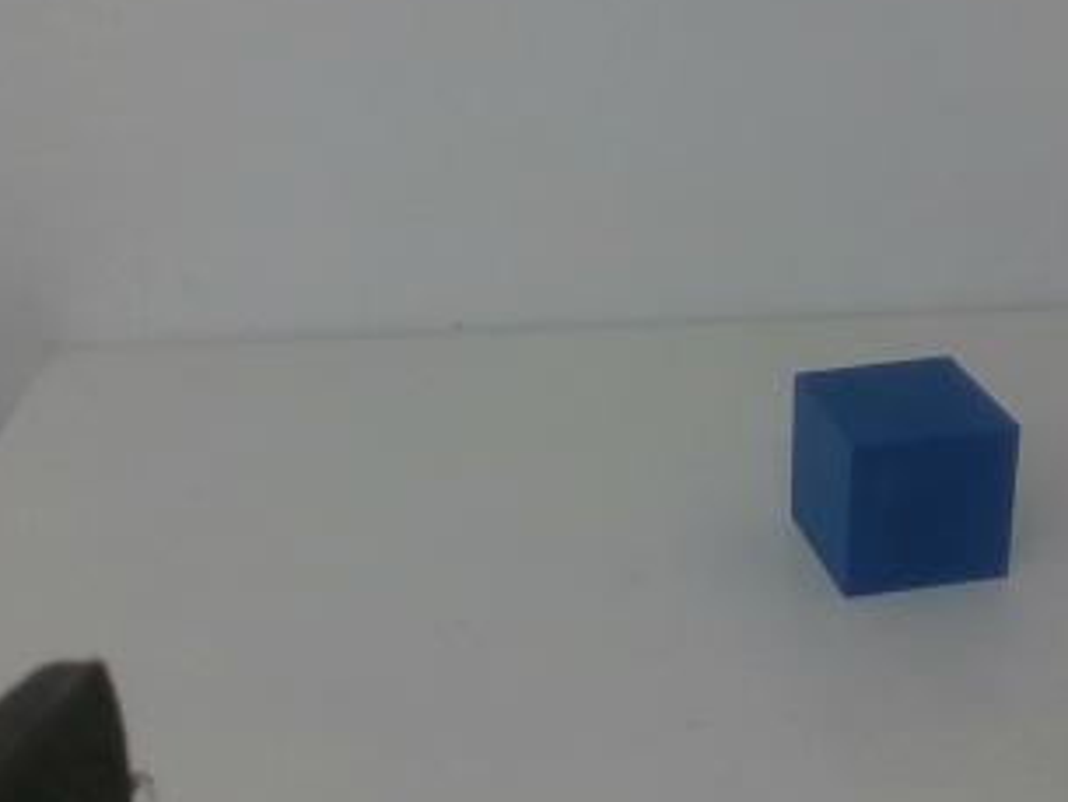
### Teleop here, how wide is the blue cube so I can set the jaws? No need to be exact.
Approximately 3 inches

